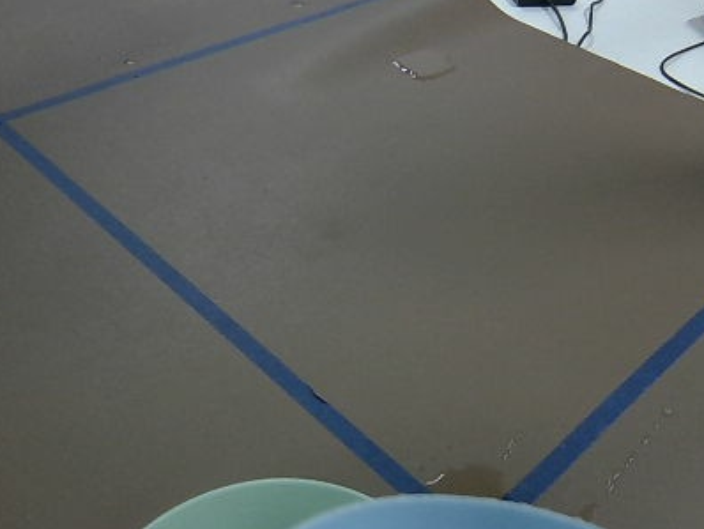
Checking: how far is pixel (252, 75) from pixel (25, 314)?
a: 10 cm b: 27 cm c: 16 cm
b: 27 cm

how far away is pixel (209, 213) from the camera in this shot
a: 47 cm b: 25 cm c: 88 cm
a: 47 cm

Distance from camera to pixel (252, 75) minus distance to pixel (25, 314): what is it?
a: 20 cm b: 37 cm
a: 20 cm

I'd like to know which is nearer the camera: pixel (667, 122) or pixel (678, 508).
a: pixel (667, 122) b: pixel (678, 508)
b: pixel (678, 508)

